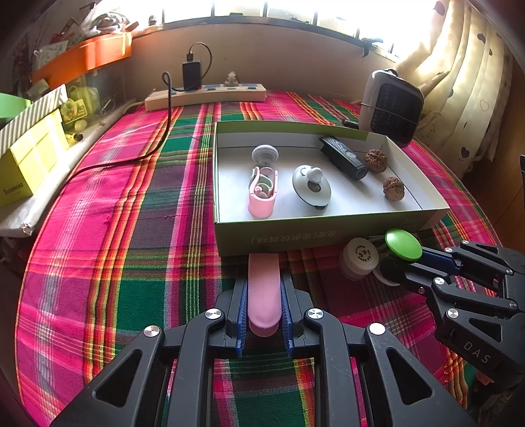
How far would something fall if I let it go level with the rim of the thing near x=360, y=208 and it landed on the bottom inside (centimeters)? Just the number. 3.5
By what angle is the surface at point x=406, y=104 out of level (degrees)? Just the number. 83
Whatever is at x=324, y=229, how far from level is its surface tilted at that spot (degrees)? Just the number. 90
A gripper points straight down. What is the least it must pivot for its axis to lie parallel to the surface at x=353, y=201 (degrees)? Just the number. 90
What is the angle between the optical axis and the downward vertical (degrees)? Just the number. 42
